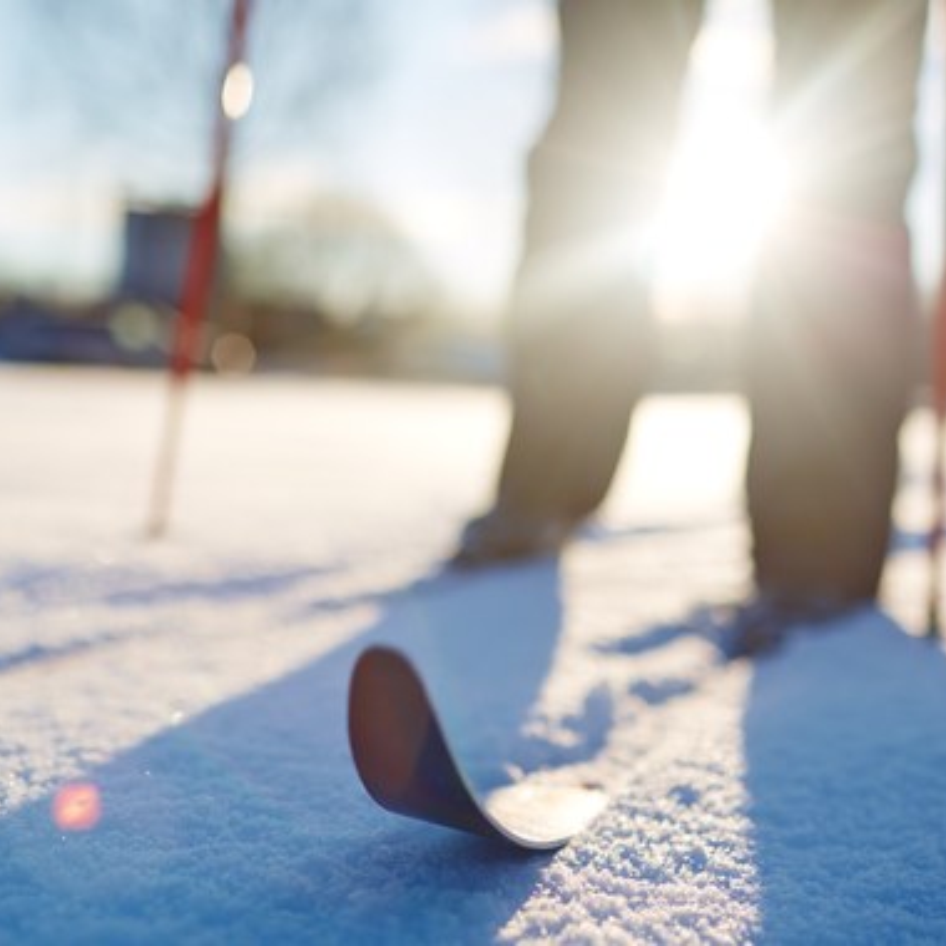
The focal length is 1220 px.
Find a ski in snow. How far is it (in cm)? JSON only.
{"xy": [436, 772], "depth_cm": 50.9}
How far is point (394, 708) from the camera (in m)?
0.512
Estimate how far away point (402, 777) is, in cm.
52.2
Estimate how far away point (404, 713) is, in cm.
51.0
